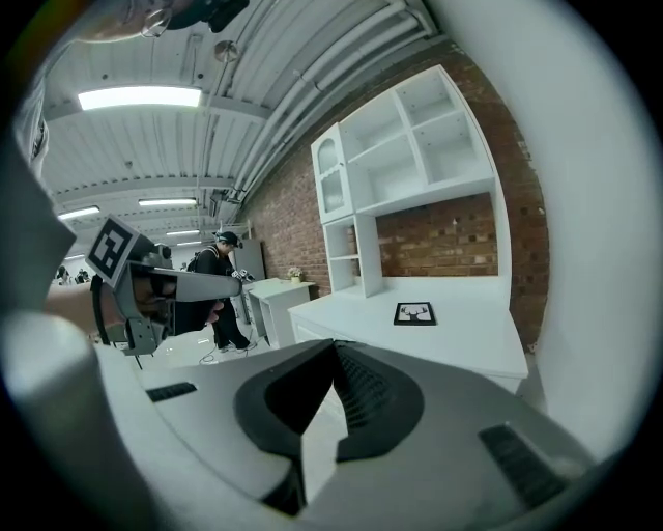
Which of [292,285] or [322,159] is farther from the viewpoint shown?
[292,285]

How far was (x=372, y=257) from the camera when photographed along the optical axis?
38.40 inches

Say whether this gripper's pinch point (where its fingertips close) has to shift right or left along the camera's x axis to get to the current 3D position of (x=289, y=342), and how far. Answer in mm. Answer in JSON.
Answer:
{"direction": "left", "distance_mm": 420}

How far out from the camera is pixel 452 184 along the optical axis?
49.8 cm

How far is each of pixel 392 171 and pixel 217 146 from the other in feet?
8.557

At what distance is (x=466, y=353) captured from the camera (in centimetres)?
29.6

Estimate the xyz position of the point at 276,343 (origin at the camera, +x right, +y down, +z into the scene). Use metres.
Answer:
(-0.587, 0.860, 1.510)

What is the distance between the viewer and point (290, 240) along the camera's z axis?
205.3 cm

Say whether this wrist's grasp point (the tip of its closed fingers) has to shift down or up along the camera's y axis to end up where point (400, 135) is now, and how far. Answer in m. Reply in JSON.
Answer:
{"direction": "up", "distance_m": 0.678}

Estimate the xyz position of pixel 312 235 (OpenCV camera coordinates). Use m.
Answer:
(-0.209, -0.300, 1.701)

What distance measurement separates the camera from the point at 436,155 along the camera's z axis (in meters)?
0.671

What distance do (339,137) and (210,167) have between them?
9.266ft

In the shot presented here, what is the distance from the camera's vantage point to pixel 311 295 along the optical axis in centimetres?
177.8

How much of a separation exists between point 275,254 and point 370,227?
6.273 ft

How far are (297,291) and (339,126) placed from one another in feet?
4.847

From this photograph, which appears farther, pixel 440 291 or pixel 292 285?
pixel 292 285

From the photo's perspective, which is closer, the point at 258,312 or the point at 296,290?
the point at 296,290

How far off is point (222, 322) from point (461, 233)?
7.664ft

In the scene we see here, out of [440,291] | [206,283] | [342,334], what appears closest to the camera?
[206,283]

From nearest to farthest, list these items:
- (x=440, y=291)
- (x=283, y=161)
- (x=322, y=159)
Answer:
1. (x=440, y=291)
2. (x=322, y=159)
3. (x=283, y=161)

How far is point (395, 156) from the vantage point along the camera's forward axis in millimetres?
786

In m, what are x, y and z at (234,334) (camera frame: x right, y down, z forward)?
(-1.171, 0.866, 1.626)

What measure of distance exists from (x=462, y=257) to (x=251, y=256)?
9.632ft

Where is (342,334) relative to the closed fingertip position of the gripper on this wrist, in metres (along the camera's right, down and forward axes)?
(0.049, 0.217, 0.454)

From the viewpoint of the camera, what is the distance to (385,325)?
550 millimetres

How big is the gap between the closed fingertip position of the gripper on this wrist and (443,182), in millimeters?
736

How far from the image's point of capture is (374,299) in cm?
86.1
